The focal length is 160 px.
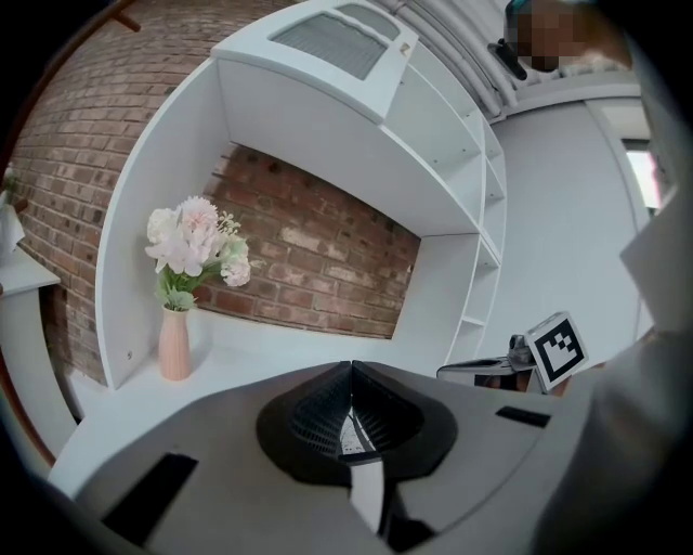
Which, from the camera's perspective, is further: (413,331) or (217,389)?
(413,331)

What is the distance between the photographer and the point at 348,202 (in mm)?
521

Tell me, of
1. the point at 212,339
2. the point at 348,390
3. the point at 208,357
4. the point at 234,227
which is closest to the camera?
the point at 348,390

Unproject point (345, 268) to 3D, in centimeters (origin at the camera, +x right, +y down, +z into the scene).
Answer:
(-0.4, -3.7, 55.3)

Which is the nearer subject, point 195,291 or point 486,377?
point 486,377

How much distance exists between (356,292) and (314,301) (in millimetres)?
157

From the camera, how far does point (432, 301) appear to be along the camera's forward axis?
0.480m

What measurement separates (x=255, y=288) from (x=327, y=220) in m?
0.300

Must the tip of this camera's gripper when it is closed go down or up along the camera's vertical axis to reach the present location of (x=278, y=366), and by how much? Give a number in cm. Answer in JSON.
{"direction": "down", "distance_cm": 16.0}

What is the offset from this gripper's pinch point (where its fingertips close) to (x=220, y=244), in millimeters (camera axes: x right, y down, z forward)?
(-168, -97, 65)

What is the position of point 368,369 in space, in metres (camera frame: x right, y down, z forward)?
(0.014, 0.056, 0.095)

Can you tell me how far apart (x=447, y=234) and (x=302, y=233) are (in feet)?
1.535

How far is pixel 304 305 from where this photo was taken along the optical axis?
0.505 m

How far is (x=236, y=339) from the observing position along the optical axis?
34.9 centimetres

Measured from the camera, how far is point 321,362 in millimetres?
460

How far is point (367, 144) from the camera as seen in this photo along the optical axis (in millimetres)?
249

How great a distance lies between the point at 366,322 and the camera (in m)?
0.625

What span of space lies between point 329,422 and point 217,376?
305 mm

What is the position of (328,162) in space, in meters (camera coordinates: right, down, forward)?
(-0.042, -0.268, 0.328)

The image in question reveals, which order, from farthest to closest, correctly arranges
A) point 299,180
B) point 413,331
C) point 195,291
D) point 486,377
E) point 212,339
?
point 413,331
point 299,180
point 195,291
point 212,339
point 486,377

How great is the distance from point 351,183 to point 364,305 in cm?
41.3

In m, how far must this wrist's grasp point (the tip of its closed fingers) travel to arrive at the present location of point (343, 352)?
0.428

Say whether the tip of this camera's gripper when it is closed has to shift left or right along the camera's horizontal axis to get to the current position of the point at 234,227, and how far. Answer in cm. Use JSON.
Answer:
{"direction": "left", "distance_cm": 16.8}

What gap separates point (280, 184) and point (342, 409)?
0.522 m

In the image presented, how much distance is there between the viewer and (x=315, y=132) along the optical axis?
9.68 inches

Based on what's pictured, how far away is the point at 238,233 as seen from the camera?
39.1 cm

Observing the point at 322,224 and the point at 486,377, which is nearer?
the point at 486,377
